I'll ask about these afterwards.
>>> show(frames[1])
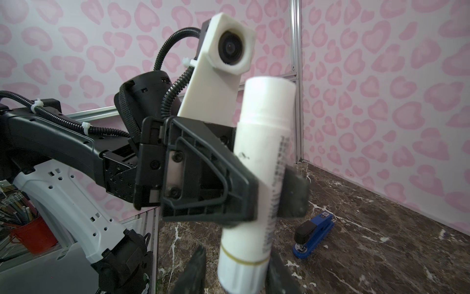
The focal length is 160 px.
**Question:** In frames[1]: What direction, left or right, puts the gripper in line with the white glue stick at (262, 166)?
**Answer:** Hmm, right.

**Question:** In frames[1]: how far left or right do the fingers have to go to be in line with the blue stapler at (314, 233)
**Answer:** For the blue stapler at (314, 233): 20.6 centimetres right.

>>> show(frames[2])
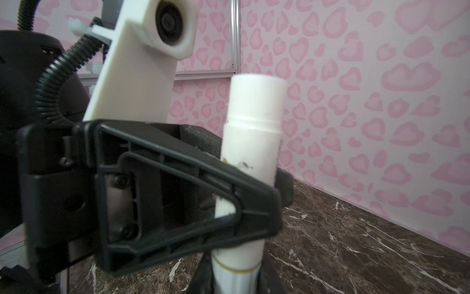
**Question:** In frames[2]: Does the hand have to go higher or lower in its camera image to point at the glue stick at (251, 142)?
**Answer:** Up from the camera's view.

